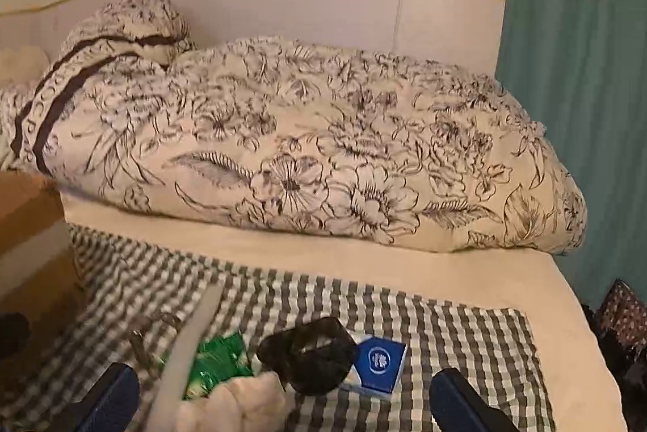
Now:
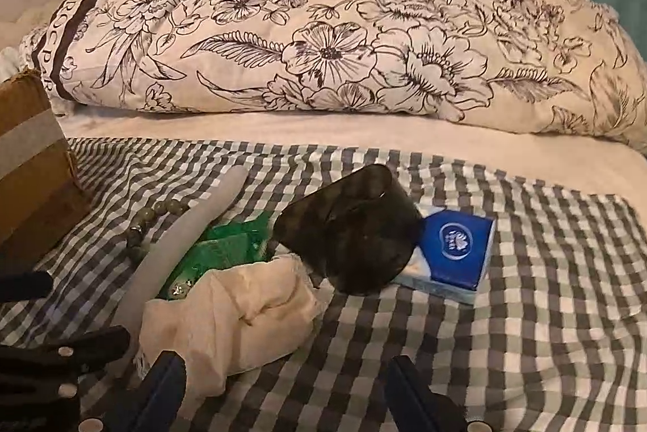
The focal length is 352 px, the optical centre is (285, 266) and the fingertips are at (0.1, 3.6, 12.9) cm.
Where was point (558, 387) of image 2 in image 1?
out of view
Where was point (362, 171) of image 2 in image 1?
[319, 321]
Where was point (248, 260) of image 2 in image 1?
[236, 369]
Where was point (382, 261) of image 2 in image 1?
[329, 375]
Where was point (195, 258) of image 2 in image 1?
[199, 368]
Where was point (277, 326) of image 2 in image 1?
[264, 419]
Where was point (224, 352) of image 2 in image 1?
out of view
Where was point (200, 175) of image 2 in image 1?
[181, 286]
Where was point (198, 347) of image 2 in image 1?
out of view
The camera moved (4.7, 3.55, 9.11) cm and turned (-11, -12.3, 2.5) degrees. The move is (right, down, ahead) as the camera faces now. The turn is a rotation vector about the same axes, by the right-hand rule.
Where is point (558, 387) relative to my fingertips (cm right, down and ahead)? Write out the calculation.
In image 1: out of view, so can't triangulate
Depth by eye ≈ 11.5 cm
Right of the camera ≈ 12.2 cm
Down from the camera ≈ 5.4 cm
From the fingertips = (right, down, depth) - fingertips = (12.2, 5.4, 11.5) - (0.1, 3.6, 12.9) = (12.1, 1.8, -1.4) cm
Would closing now pinch that exact spot? no
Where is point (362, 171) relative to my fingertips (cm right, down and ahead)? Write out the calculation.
In image 1: (319, 321)
Lens distortion: small
Corrected for the turn = (319, 321) rotated by (11, 12.3, -2.5) degrees = (398, 250)
Parallax in y = 250 - 171 = 79 px
Pixels from centre = 250 - 266 = -16 px
Depth = (focal length × move down - pixels from centre × move ahead) / parallax = (352 × 3.55 - (-16) × 9.11) / 79 = (1249.6 - (-145.76)) / 79 = 1395.36 / 79 = 17.7 cm
Right of the camera ≈ 4.0 cm
Down from the camera ≈ -5.0 cm
From the fingertips = (right, down, depth) - fingertips = (4.0, -5.0, 17.7) - (0.1, 3.6, 12.9) = (3.9, -8.6, 4.8) cm
Would closing now pinch that exact spot? no
